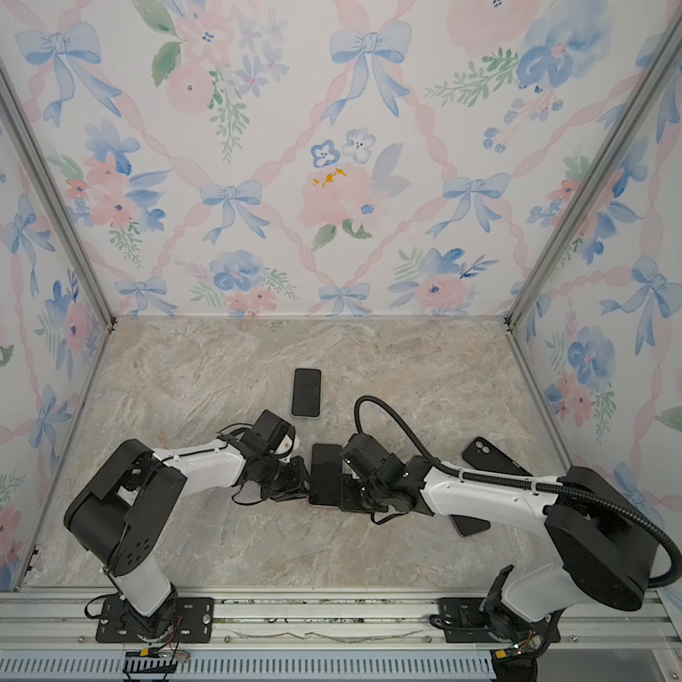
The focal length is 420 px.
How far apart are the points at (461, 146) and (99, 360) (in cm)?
105.0
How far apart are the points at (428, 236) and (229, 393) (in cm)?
63.8
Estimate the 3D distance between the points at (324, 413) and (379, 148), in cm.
60.6
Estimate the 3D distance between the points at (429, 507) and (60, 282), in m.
0.957
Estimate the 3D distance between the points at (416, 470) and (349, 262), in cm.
64.4
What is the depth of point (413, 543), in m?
0.849
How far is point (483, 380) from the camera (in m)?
1.101
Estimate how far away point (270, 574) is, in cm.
81.0
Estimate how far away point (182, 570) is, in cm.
81.1
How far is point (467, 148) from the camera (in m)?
0.904
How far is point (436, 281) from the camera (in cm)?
118.0
